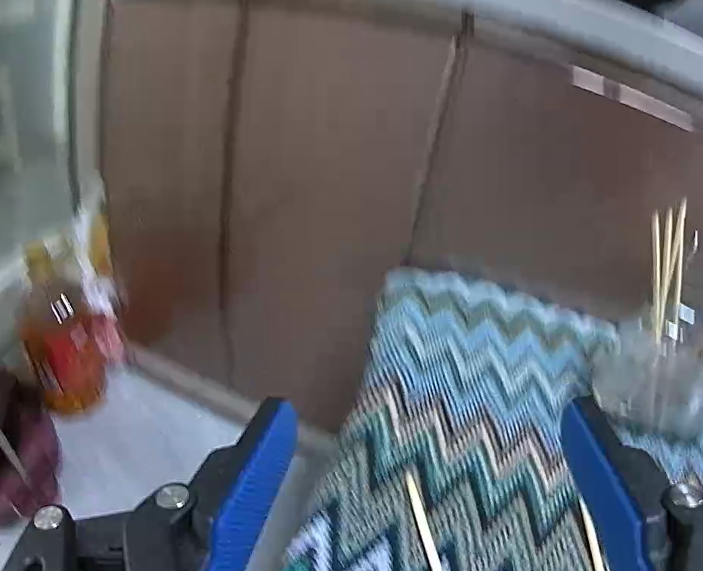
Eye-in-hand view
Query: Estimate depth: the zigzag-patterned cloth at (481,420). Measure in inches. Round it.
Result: 14 inches
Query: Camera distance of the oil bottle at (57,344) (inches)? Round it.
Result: 28 inches
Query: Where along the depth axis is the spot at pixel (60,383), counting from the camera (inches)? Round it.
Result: 29 inches
